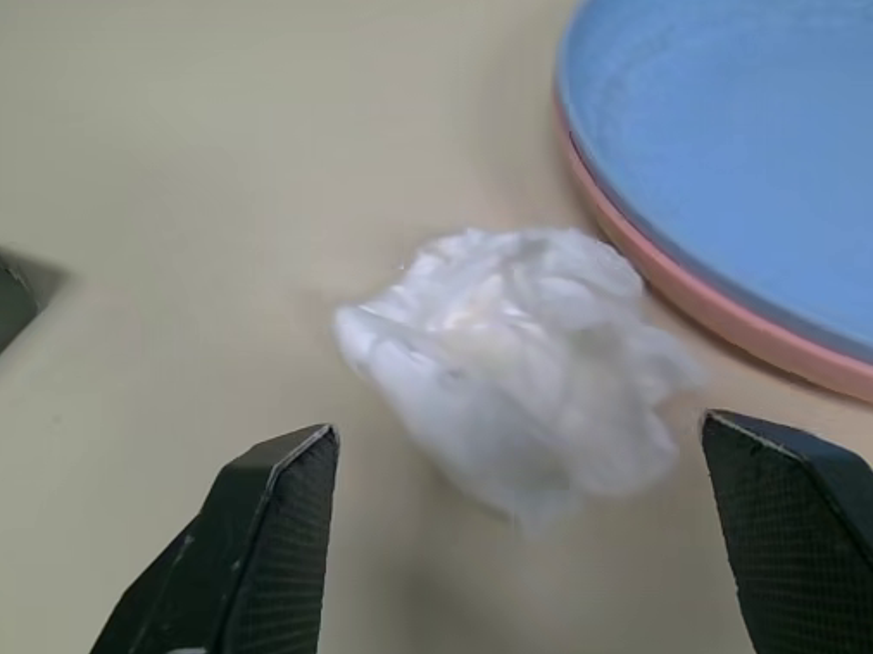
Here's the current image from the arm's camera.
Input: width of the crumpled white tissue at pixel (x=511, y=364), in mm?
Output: 63 millimetres
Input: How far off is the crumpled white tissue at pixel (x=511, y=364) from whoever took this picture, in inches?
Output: 6.0 inches
